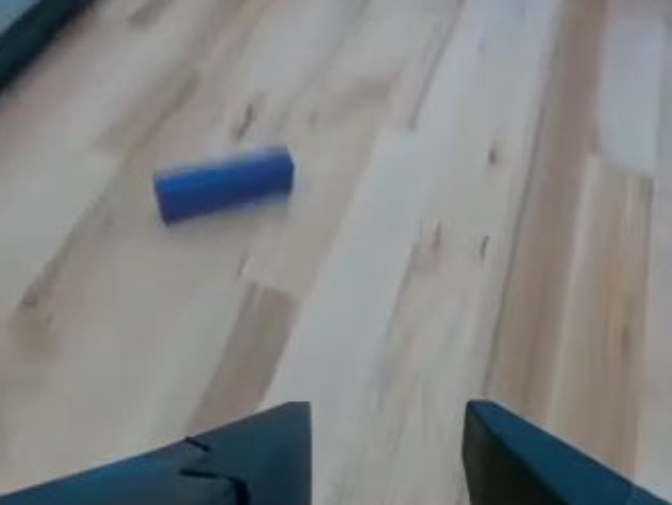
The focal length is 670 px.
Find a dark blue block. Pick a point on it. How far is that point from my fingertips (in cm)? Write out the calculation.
Where the fingertips would meet: at (389, 435), depth ≈ 11.0 cm
Dark blue block: at (199, 189), depth ≈ 35.9 cm
Forward = object depth − fingertip depth = 35.9 − 11.0 = 24.9 cm
Right of the fingertips ≈ -7.8 cm
Down from the fingertips ≈ -8.8 cm
Total distance = √(forward² + right² + down²) = √(24.9² + (-7.8)² + (-8.8)²) = 27.5 cm
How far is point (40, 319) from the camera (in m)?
0.326
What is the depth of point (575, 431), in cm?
32.0
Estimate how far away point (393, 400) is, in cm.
32.0
